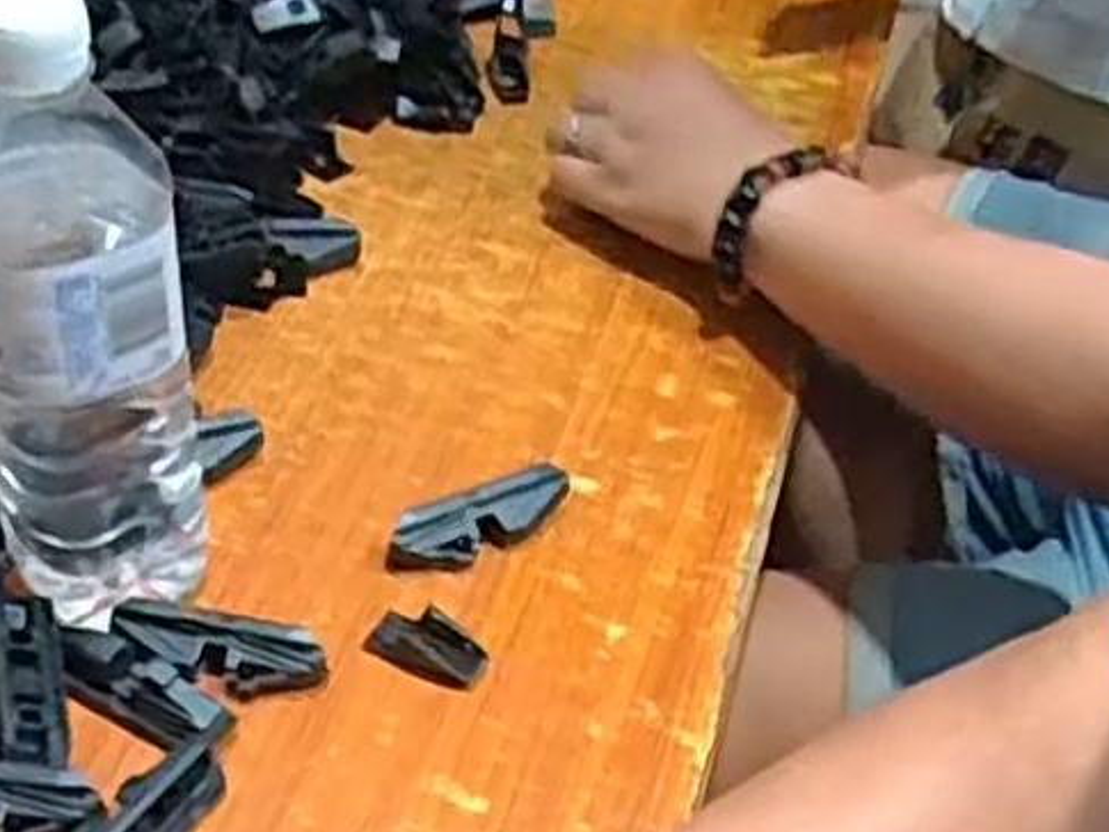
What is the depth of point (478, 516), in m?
0.54
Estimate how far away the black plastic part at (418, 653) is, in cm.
51.1
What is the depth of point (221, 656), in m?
0.49
